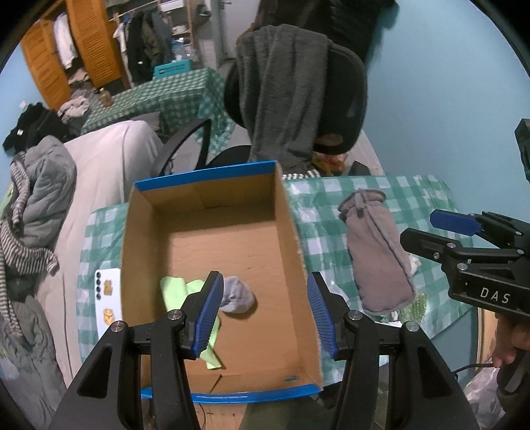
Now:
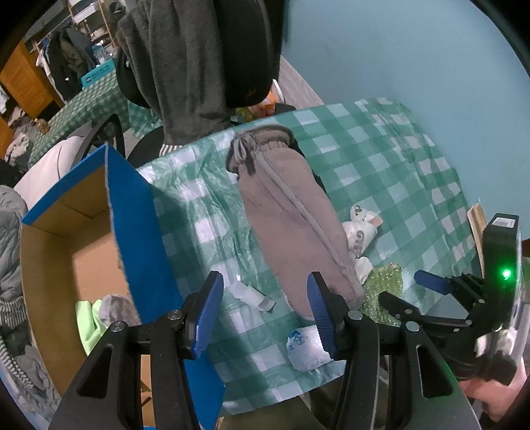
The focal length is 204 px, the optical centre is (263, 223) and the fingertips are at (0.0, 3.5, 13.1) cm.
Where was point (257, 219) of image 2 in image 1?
[357, 246]
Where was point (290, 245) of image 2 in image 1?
[376, 266]
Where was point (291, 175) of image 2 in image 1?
[386, 224]
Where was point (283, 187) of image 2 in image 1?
[382, 230]
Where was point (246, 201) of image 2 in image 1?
[351, 233]
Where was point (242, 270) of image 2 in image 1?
[336, 278]
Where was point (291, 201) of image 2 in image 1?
[385, 240]
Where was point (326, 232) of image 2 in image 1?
[403, 259]
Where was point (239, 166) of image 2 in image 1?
[350, 210]
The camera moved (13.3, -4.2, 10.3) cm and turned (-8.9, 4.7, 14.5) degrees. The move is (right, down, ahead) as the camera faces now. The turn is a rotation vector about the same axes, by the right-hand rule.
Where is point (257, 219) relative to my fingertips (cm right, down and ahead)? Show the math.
Same point in image 1: (357, 246)
Lens distortion: too large to triangulate
Depth: about 21.1 cm
Right of the camera = (x - centre x) * depth / focal length = (257 - 263) * 21.1 / 204 = -0.6 cm
Down from the camera = (y - centre y) * depth / focal length = (219 - 223) * 21.1 / 204 = -0.4 cm
From the fingertips = (right, down, depth) - fingertips = (-0.6, -0.4, 21.1) - (0.0, 3.5, 13.1) = (-0.6, -3.9, 8.0) cm
Between the fingers? no
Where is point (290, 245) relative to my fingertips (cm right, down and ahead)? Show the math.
Same point in image 1: (376, 266)
Lens distortion: too large to triangulate
Depth: about 19.3 cm
Right of the camera = (x - centre x) * depth / focal length = (290 - 263) * 19.3 / 204 = 2.6 cm
Down from the camera = (y - centre y) * depth / focal length = (245 - 223) * 19.3 / 204 = 2.1 cm
From the fingertips = (right, down, depth) - fingertips = (2.6, 2.1, 19.3) - (0.0, 3.5, 13.1) = (2.6, -1.4, 6.2) cm
Between the fingers? no
